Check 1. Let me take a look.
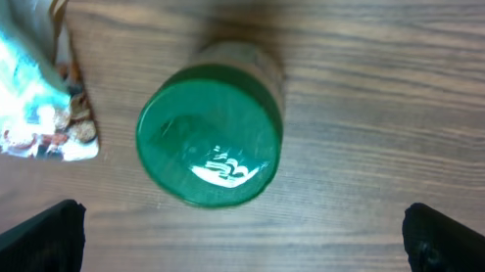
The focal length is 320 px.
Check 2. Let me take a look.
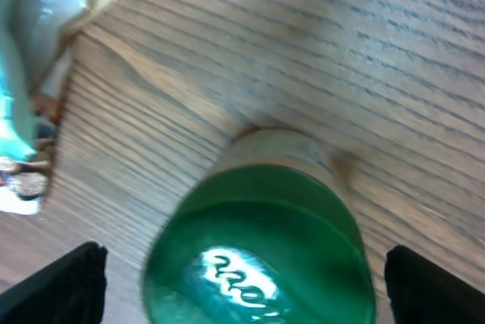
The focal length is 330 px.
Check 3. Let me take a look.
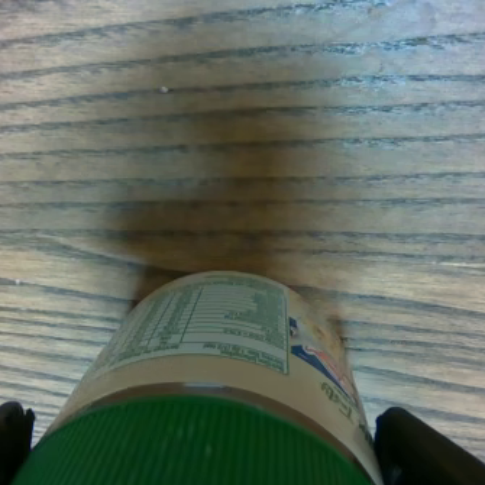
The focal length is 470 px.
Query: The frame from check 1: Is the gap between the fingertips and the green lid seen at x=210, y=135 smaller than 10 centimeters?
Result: Yes
